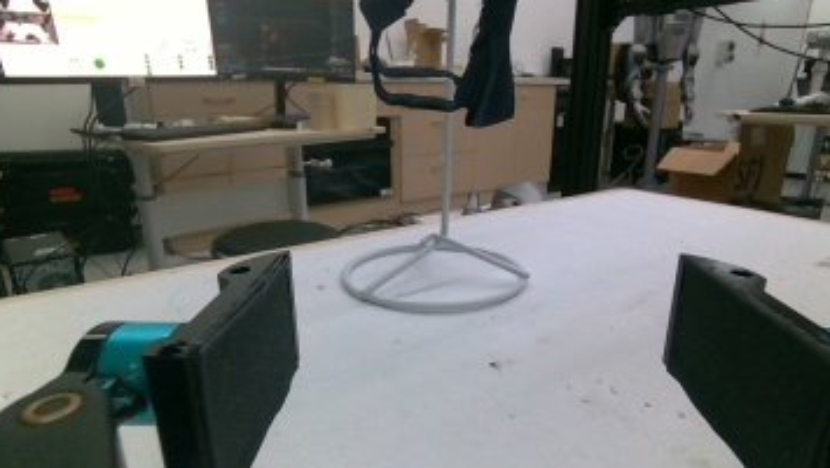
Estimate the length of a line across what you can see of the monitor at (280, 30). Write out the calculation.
Real span ≈ 51.3 cm
Opposite edges: (213, 30), (354, 30)
Span in the image = 354 − 213 = 141 px
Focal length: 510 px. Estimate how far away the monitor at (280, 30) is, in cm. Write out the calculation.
Distance = focal length × real span ÷ span in the image = 510 × 51.3 ÷ 141 = 185.6 cm
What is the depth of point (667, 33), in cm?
319.0
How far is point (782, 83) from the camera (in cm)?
458.1
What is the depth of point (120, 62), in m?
1.455
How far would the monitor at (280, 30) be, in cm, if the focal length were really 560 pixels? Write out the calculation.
Distance = focal length × real span ÷ span in the image = 560 × 51.3 ÷ 141 = 203.7 cm
